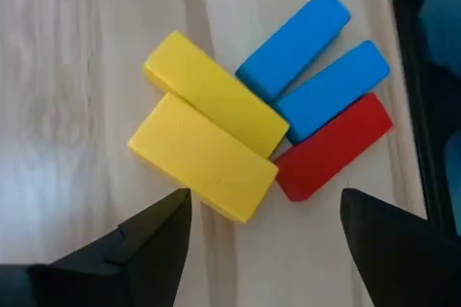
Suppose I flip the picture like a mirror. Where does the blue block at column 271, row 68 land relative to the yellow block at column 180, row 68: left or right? left
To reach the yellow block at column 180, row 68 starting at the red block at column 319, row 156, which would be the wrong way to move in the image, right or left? right
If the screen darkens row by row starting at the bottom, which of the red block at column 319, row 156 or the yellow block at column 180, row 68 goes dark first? the red block
